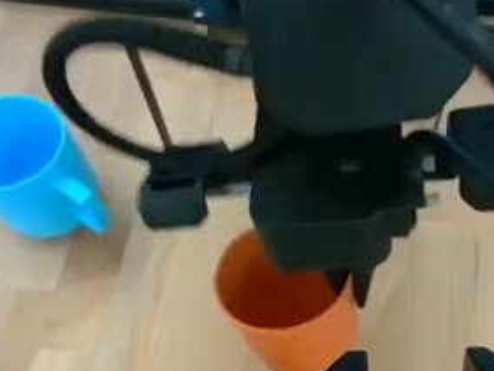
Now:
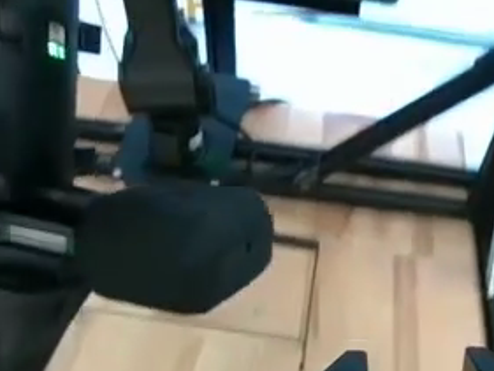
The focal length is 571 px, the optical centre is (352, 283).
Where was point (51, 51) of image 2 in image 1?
moved
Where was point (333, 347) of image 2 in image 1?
[438, 203]
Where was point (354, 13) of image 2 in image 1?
out of view
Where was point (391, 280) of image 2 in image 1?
out of view
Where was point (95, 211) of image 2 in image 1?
moved
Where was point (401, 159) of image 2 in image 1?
out of view
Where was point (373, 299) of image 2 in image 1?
hidden
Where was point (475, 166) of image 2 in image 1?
out of view
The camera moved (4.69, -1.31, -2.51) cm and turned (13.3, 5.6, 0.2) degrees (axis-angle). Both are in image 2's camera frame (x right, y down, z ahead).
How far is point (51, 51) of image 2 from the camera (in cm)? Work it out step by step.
Match in image 1: it moved, so can't triangulate
Depth by eye ~ 16.7 cm
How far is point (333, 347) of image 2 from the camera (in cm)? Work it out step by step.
Match in image 1: (438, 203)
Lens distortion: small
Corrected for the turn = (438, 203) rotated by (-13.3, -5.6, -0.2) degrees = (381, 336)
Shift in x = 381 - 333 = 48 px
Pixels from centre = 381 - 352 = 29 px
Depth = (focal length * move right - pixels from centre * move ahead) / shift = (571 * 4.69 - 29 * (-2.51)) / 48 = (2677.99 - (-72.79)) / 48 = 2750.78 / 48 = 57.3 cm
